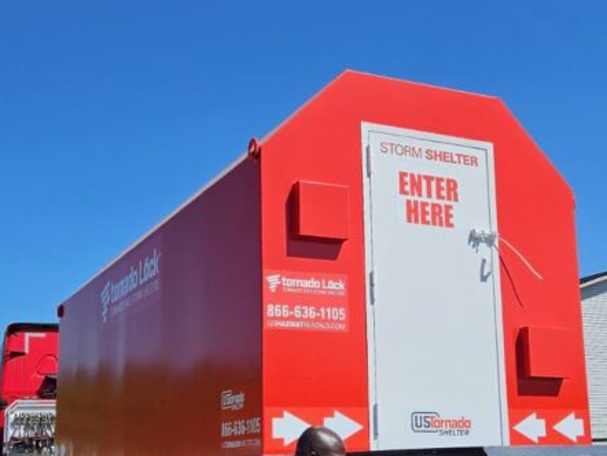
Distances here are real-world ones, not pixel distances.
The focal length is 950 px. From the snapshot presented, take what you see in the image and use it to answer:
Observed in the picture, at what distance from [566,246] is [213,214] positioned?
254 centimetres

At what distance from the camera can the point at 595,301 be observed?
31.1 m

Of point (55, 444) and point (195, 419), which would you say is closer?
point (195, 419)

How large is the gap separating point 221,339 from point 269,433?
0.98m

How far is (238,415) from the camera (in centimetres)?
599

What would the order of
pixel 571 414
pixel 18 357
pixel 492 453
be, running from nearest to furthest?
pixel 492 453, pixel 571 414, pixel 18 357

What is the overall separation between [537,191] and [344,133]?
1.61 metres

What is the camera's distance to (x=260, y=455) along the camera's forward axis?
18.3ft

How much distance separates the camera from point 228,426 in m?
6.16

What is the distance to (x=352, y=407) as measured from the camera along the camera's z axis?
5772 millimetres

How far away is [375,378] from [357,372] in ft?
0.44

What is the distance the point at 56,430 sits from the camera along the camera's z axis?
12.1 meters

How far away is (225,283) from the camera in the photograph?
6276mm

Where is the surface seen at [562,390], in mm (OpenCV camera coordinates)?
(1811, 1140, 6577)

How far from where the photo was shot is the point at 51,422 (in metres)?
14.5

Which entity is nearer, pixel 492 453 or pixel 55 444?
pixel 492 453

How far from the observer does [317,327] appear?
5745 millimetres

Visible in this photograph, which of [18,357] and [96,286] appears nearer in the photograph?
[96,286]

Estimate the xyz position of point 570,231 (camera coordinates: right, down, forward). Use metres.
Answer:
(1.95, 0.03, 6.89)

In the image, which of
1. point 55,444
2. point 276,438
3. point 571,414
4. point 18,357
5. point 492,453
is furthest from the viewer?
point 18,357

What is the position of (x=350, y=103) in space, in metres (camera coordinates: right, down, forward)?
(0.31, -0.80, 6.18)

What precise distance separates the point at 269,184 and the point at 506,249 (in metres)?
1.82

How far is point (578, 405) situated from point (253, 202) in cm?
275
